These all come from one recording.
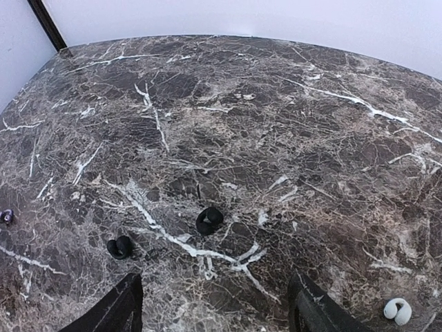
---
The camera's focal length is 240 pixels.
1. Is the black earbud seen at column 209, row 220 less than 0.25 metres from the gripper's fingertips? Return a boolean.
true
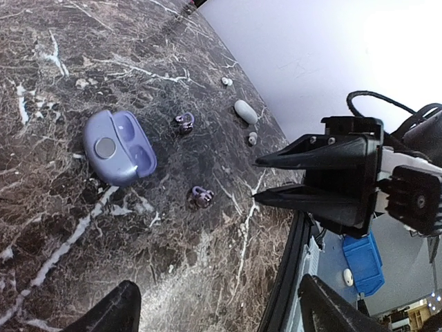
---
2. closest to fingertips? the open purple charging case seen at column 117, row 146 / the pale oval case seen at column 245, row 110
the open purple charging case
